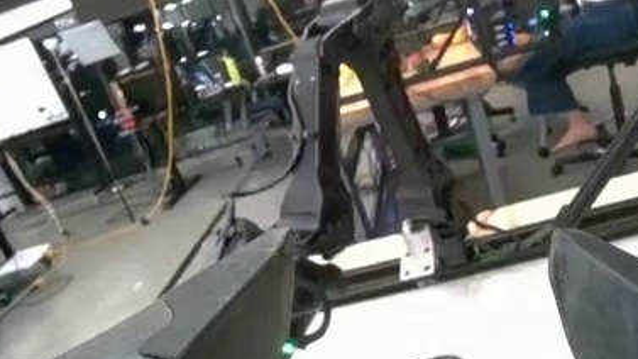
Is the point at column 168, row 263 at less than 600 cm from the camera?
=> Yes.
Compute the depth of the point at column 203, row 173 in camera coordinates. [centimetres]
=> About 499.8 cm.
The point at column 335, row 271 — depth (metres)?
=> About 0.557 m.
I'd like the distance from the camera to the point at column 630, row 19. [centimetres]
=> About 225.0 cm.
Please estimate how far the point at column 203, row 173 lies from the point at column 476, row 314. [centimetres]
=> About 449.5 cm.
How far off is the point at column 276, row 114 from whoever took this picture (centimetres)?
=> About 489.6 cm.
